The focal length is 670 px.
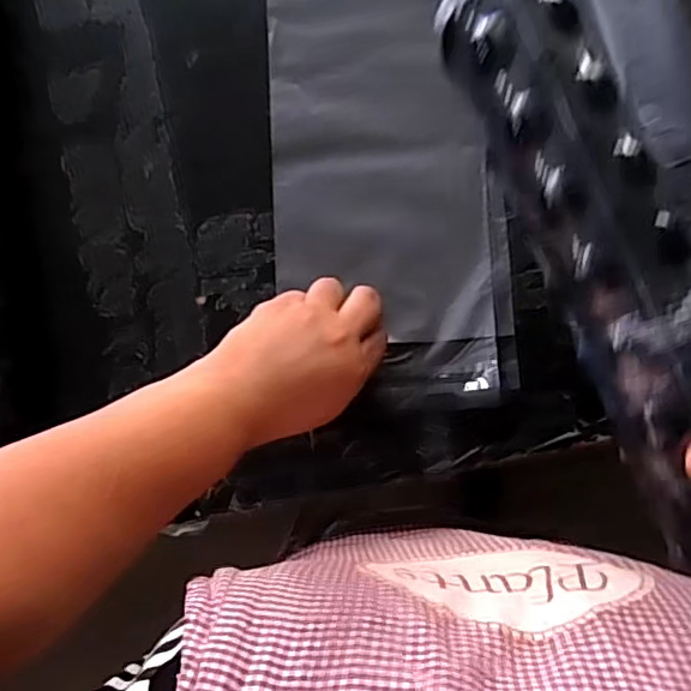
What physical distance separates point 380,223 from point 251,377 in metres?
0.174

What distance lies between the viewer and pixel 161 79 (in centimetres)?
51.4

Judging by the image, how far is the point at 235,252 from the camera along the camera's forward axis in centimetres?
49.4

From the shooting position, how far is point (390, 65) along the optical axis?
0.516 meters

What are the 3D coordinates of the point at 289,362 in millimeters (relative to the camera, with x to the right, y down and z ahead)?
(-34, 13, 391)

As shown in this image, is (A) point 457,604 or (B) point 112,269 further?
(B) point 112,269

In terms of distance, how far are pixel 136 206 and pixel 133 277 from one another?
0.170 ft

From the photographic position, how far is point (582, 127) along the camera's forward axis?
0.350 metres

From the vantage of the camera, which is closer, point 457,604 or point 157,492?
point 457,604

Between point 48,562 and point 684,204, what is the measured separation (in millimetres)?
411

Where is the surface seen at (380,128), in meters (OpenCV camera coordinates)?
(0.023, -0.151, 0.510)

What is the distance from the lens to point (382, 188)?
502mm

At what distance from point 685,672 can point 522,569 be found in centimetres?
9.3

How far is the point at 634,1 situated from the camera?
1.498ft

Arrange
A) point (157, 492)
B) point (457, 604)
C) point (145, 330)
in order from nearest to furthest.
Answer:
1. point (457, 604)
2. point (157, 492)
3. point (145, 330)

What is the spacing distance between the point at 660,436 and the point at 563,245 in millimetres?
110

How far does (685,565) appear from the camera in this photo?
359 mm

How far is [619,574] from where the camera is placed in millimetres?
294

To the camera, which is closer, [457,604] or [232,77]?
[457,604]

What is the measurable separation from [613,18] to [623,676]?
0.405 m

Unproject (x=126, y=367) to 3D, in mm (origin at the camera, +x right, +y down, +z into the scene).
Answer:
(-159, 20, 478)

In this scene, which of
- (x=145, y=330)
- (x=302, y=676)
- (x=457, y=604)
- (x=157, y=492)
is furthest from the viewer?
(x=145, y=330)

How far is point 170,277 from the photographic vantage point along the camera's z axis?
491 mm
